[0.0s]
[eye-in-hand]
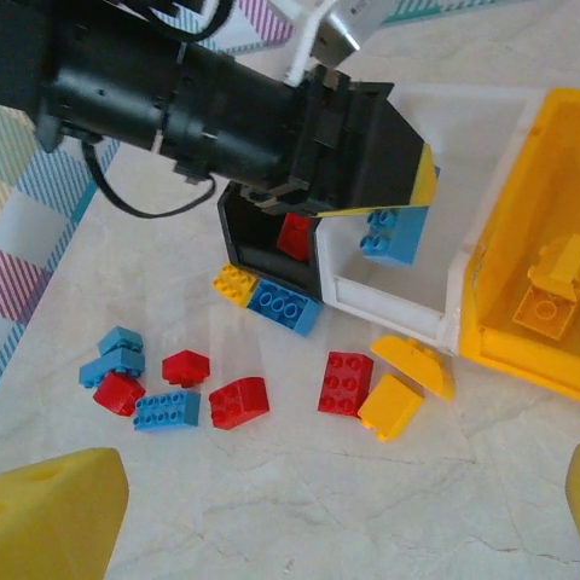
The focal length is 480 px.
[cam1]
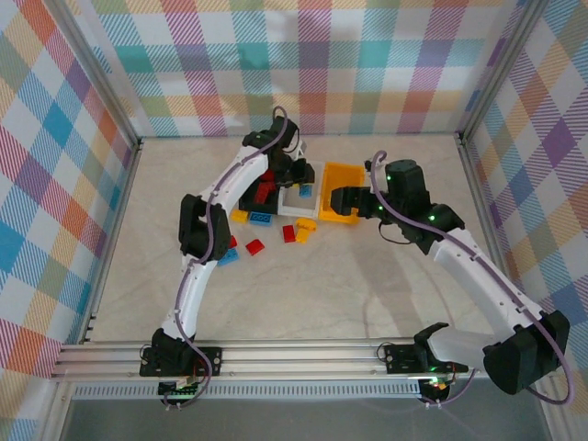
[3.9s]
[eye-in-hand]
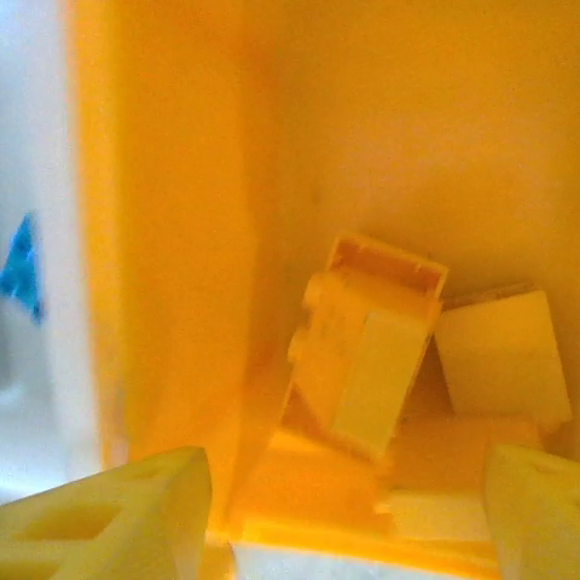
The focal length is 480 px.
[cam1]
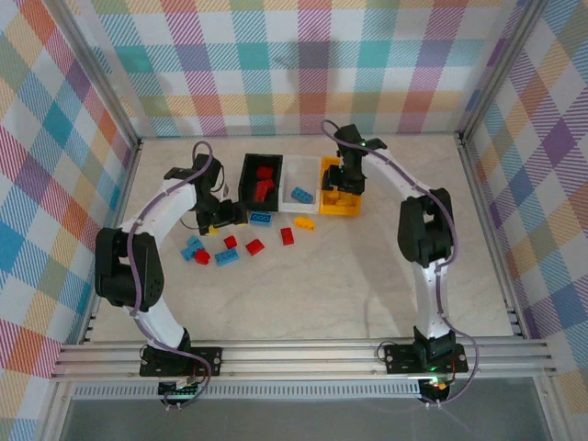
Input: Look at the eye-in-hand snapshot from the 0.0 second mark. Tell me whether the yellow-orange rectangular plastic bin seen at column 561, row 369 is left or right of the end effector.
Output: right
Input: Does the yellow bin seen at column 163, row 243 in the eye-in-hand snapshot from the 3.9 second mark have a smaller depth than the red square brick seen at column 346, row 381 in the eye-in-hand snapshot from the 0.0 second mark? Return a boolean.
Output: true
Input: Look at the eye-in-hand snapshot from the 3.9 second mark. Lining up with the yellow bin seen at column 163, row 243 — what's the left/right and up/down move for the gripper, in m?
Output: left 0.038; up 0.038
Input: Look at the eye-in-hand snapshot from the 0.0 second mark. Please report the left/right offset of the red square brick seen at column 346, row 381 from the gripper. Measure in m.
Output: right 0.004
